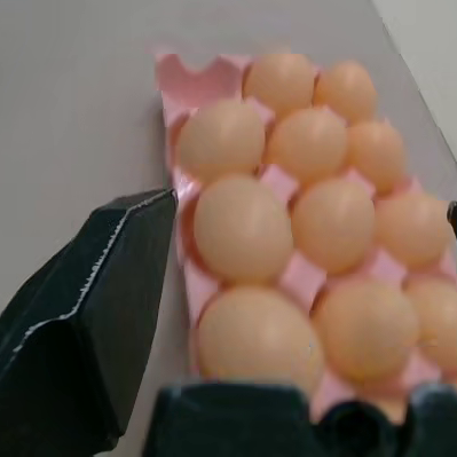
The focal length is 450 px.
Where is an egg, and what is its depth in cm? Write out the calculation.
Location: (230, 348)
Edges: (198, 326), (322, 348)
Apparent span = √((322 − 198)² + (348 − 326)²) = 126 px
Actual span ≈ 4.7 cm
Depth = focal length × actual span / apparent span = 450 × 4.7 / 126 = 16.8 cm
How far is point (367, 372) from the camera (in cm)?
17.8
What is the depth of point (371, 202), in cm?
23.4
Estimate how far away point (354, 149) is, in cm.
24.8
